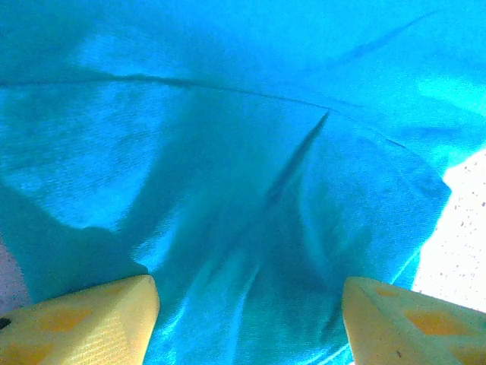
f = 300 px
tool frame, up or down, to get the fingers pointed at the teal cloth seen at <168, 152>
up
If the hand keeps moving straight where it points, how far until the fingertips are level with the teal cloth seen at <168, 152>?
0.5 inches
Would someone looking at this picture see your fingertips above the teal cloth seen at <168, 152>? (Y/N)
N
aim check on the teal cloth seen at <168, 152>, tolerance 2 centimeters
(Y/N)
N
